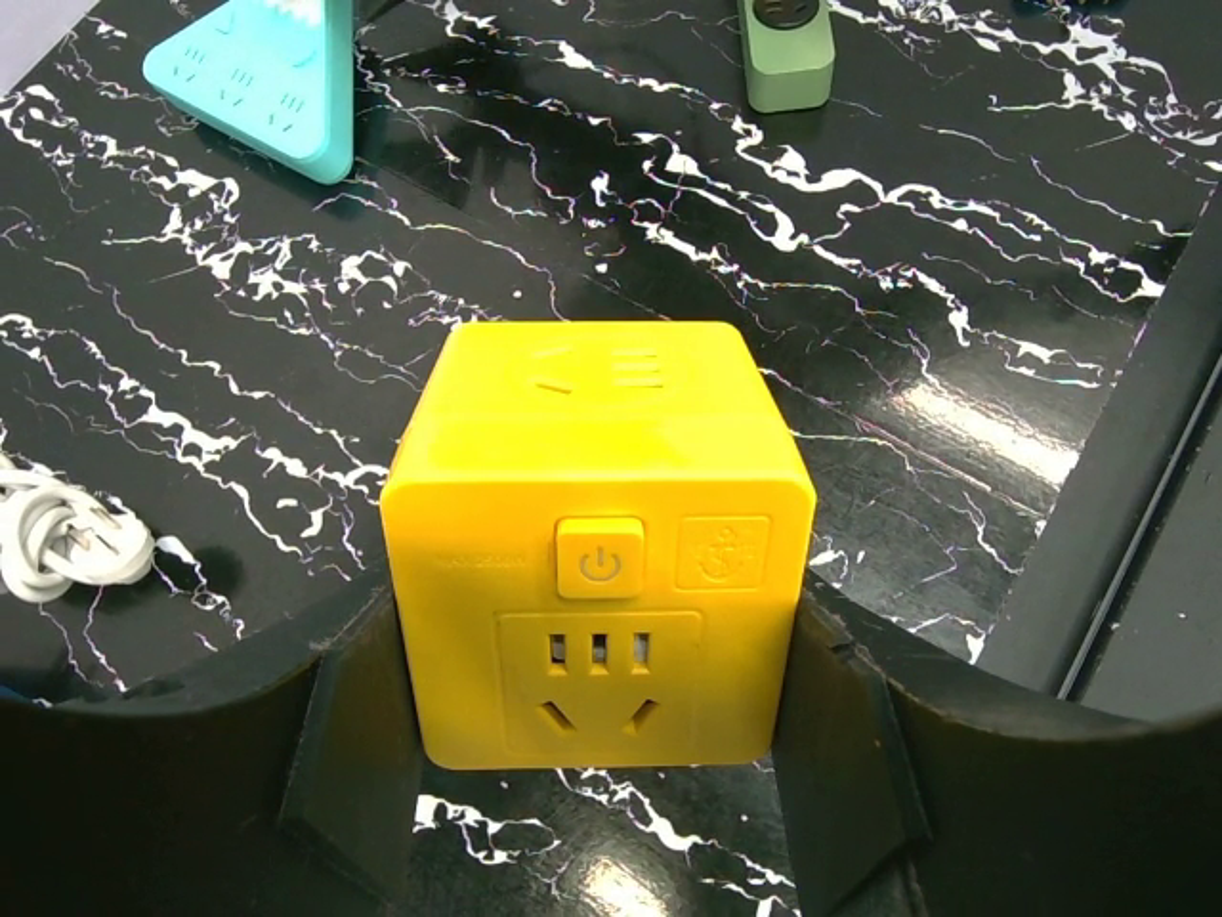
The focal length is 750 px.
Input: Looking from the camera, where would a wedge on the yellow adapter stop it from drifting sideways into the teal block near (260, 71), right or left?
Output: left
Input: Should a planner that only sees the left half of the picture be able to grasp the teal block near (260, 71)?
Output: yes
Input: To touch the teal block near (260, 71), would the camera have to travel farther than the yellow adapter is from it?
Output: yes
